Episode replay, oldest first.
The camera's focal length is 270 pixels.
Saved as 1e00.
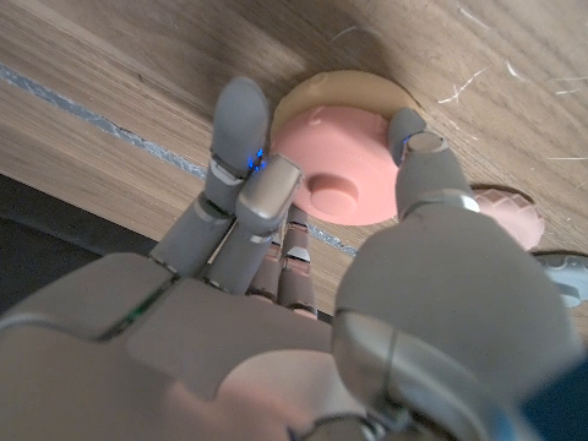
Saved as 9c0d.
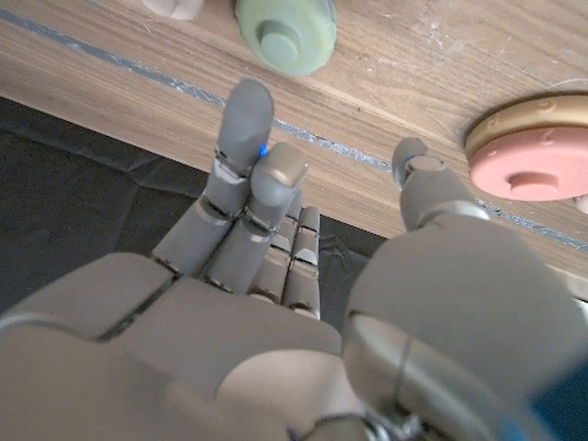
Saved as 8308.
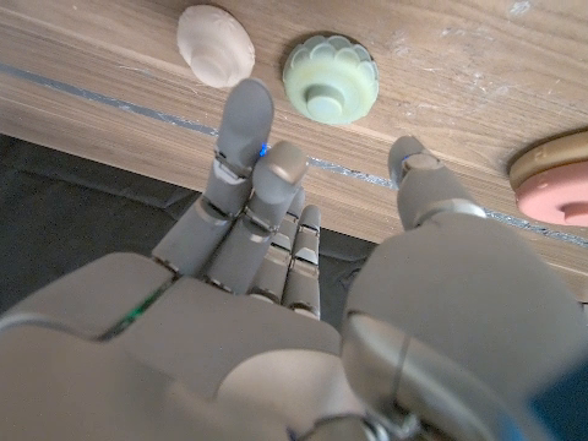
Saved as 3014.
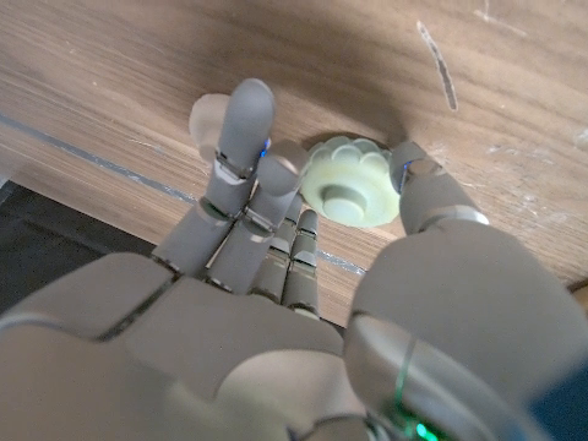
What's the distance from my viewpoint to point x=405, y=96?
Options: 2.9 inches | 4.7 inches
4.7 inches
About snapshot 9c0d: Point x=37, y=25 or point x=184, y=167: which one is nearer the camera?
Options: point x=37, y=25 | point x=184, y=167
point x=37, y=25
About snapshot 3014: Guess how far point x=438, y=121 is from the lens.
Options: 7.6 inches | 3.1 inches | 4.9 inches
4.9 inches
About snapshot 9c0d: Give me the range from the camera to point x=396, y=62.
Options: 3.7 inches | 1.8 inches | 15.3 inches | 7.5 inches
7.5 inches
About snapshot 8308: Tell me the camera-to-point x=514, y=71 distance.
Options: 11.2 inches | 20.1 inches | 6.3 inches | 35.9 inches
6.3 inches
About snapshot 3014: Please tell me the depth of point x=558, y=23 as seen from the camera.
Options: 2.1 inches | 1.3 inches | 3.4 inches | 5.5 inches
3.4 inches
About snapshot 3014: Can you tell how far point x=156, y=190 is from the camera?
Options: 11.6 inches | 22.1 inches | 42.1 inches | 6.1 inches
11.6 inches
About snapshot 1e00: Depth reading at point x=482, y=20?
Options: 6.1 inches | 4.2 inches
4.2 inches
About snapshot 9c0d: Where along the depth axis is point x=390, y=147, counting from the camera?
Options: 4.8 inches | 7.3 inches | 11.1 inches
11.1 inches
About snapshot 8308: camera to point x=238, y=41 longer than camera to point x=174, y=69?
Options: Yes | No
No
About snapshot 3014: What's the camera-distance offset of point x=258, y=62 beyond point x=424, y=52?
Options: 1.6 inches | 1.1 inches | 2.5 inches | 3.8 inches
1.1 inches
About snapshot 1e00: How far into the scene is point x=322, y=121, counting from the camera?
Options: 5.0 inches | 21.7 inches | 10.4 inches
5.0 inches
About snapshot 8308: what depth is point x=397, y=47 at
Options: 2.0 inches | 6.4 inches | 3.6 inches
6.4 inches
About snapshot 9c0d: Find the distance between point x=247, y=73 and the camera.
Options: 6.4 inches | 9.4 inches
9.4 inches
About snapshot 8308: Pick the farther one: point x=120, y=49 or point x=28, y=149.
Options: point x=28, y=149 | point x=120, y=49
point x=28, y=149
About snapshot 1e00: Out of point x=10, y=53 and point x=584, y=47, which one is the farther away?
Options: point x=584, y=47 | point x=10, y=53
point x=10, y=53
